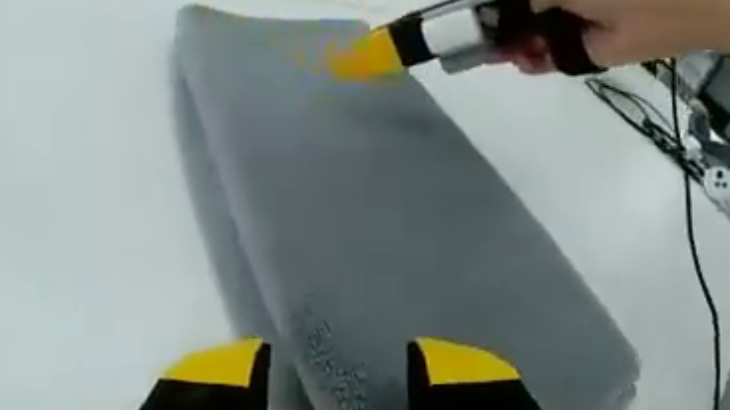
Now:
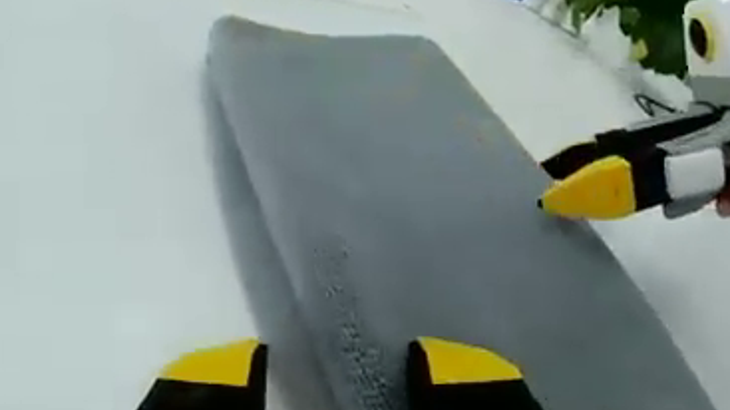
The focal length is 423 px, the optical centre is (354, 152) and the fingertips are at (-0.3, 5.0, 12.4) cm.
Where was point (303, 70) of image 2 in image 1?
[258, 55]
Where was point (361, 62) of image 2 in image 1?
[300, 40]
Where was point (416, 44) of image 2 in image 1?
[353, 27]
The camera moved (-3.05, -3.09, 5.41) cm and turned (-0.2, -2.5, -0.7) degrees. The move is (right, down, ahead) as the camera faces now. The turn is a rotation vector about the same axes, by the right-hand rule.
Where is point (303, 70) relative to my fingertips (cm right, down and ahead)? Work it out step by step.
In image 1: (258, 55)
Lens distortion: too large to triangulate
Depth ≈ 22.1 cm
Right of the camera = (x - centre x) × depth / focal length = (303 - 354) × 22.1 / 423 = -2.7 cm
Down from the camera = (y - centre y) × depth / focal length = (70 - 152) × 22.1 / 423 = -4.3 cm
Offset = (right, down, depth) - fingertips = (-2.7, -4.3, 22.1) - (-0.3, 5.0, 12.4) = (-2.4, -9.3, 9.7) cm
Would the fingertips close on that exact spot? no
